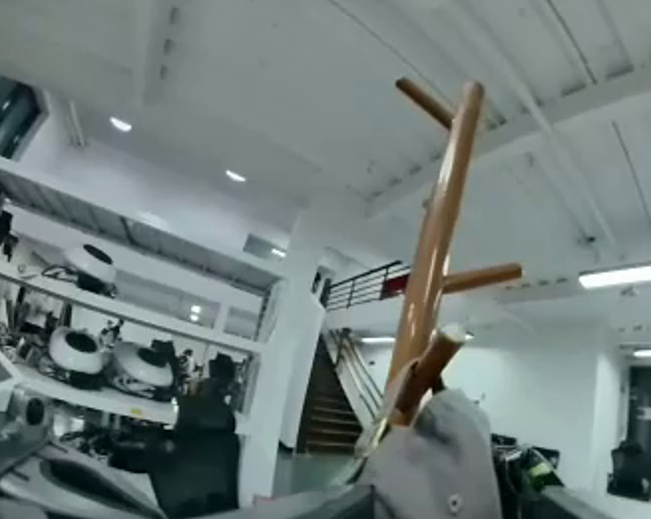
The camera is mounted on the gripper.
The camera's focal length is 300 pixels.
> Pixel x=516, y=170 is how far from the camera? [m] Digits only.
1.71
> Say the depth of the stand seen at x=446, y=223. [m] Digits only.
0.26
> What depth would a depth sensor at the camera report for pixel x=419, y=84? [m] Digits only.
1.55
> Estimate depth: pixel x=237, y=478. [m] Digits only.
1.23
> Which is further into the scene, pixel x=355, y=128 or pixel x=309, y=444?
pixel x=309, y=444
